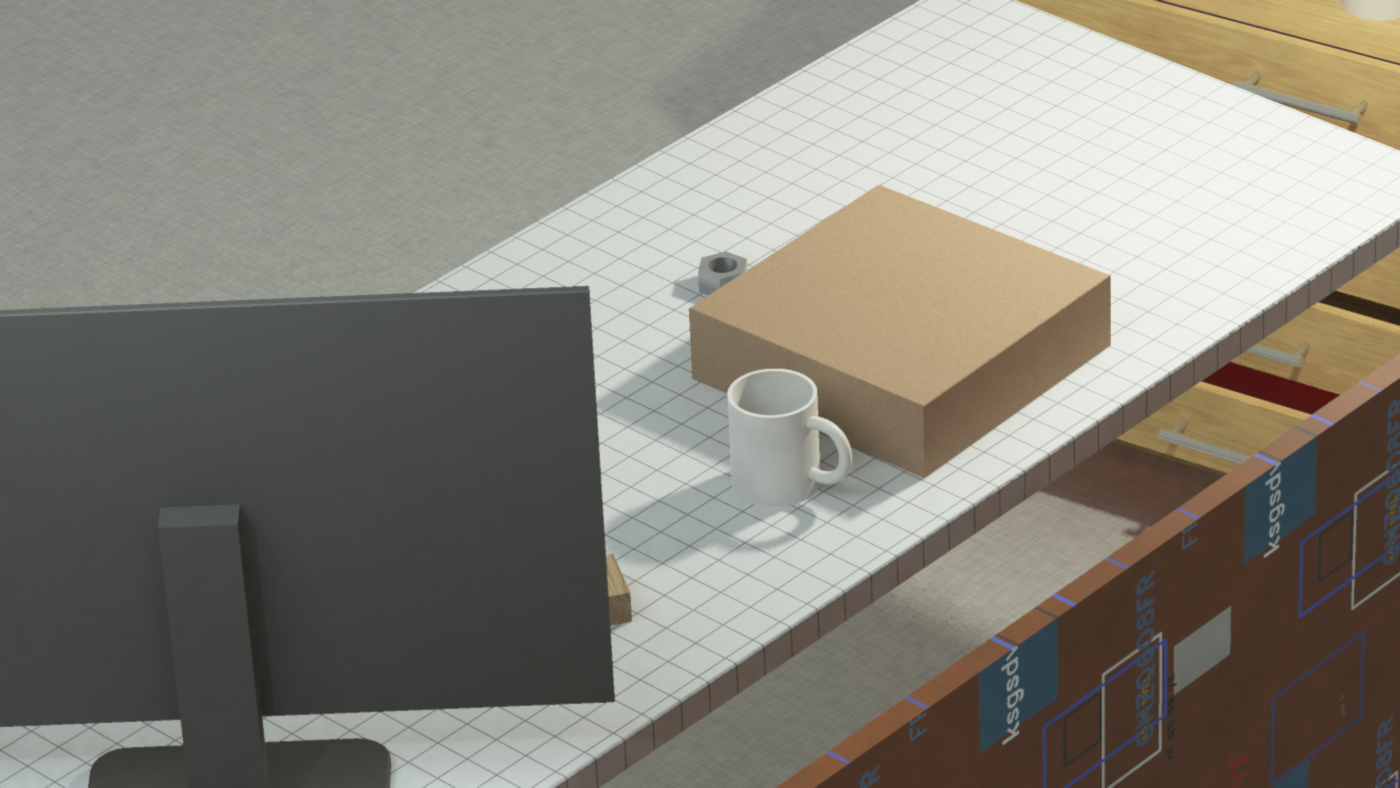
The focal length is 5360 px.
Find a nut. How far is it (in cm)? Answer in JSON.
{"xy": [719, 270], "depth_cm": 446.1}
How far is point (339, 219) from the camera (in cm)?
605.3
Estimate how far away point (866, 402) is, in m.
4.207
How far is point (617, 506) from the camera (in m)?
4.187
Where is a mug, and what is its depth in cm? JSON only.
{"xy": [779, 439], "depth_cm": 414.3}
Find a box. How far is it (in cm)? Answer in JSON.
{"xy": [907, 325], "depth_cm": 426.4}
